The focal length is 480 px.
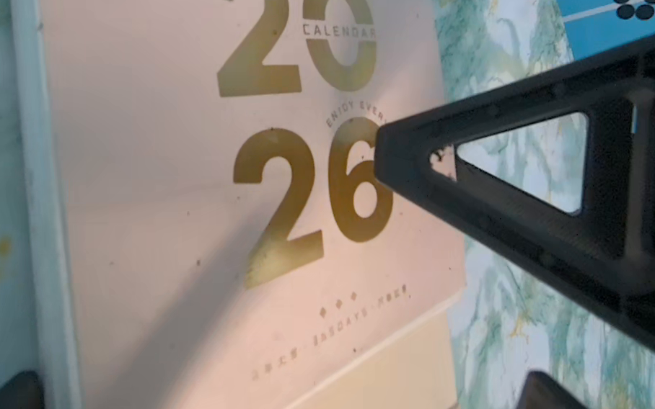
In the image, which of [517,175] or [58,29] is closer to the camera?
[58,29]

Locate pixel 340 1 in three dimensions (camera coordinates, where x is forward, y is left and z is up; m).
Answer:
(0.156, -0.004, 0.064)

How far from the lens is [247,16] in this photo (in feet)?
0.412

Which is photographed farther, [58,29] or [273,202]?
[273,202]

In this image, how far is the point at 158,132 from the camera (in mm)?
106

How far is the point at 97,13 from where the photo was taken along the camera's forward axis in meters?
0.095

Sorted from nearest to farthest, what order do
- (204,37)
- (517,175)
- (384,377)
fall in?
(204,37) < (384,377) < (517,175)

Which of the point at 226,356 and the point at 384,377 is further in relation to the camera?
the point at 384,377

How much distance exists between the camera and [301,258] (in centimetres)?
14.2

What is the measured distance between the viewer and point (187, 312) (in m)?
0.114

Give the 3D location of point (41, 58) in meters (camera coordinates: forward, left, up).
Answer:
(0.087, 0.057, 0.027)

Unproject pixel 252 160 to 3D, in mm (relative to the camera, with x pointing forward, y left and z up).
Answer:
(128, 20, 12)

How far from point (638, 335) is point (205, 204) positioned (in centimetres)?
9.6

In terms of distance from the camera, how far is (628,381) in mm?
412

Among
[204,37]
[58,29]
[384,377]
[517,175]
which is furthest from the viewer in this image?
[517,175]

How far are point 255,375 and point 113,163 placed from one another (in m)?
0.064

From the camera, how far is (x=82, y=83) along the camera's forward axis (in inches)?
3.65

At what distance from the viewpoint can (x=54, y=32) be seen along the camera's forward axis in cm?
8.8

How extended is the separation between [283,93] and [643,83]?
8.3 cm

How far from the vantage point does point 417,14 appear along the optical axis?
0.635ft

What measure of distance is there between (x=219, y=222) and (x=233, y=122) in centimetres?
2.4

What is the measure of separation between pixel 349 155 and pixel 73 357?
0.096 meters
